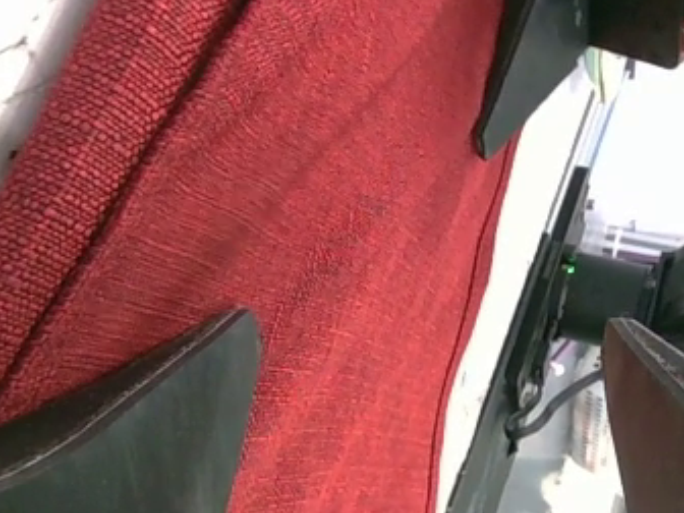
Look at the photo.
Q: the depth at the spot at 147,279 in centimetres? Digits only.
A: 12.7
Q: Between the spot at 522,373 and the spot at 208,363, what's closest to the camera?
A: spot at 208,363
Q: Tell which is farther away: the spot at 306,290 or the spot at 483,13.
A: spot at 483,13
